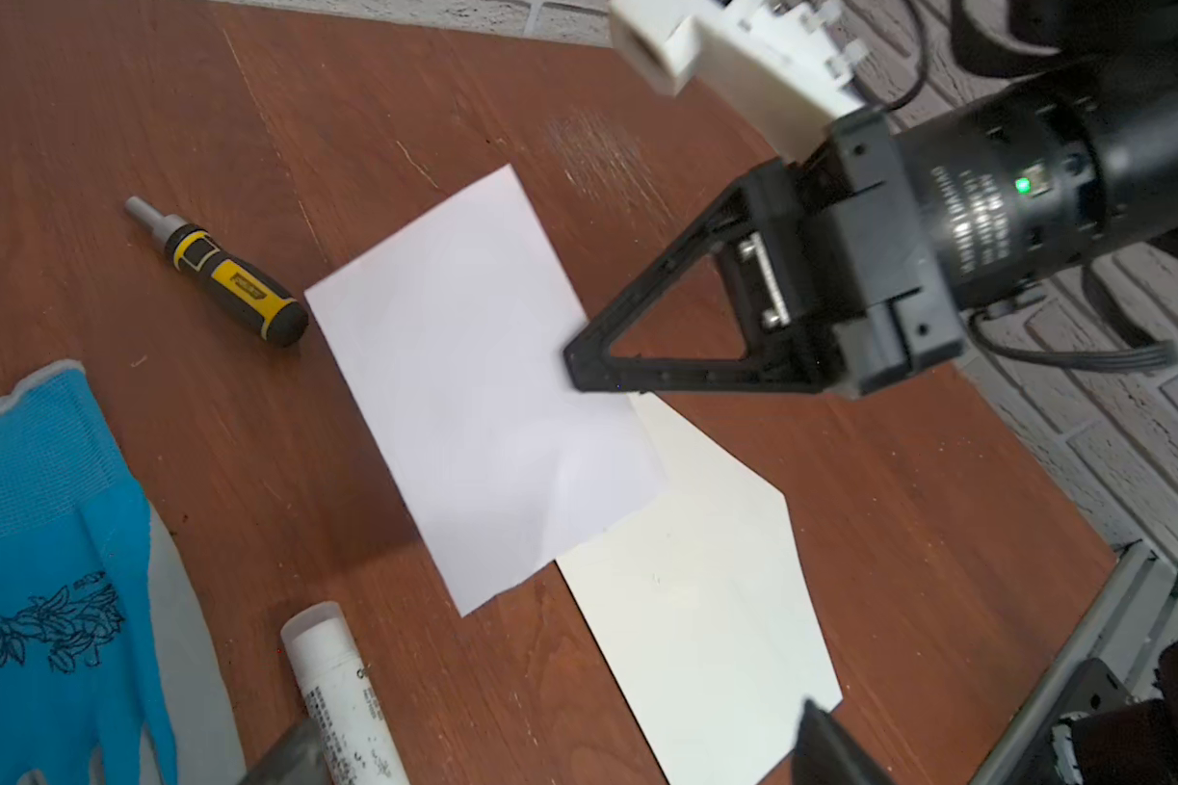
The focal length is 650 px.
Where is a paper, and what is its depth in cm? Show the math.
Pixel: (525, 462)
Edge pixels: (404, 228), (566, 550)
Size in the image = √((566 − 404)² + (550 − 228)²) = 360 px
True size ≈ 12.2 cm
Distance = focal length × true size / size in the image = 650 × 12.2 / 360 = 22.0 cm
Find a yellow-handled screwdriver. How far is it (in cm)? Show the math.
Pixel: (248, 294)
Edge pixels: (128, 198), (300, 335)
Size in the image = √((300 − 128)² + (335 − 198)²) = 220 px
True size ≈ 12.4 cm
Distance = focal length × true size / size in the image = 650 × 12.4 / 220 = 36.6 cm
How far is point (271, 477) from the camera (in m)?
0.324
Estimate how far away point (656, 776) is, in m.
0.321
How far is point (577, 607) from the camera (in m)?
0.354
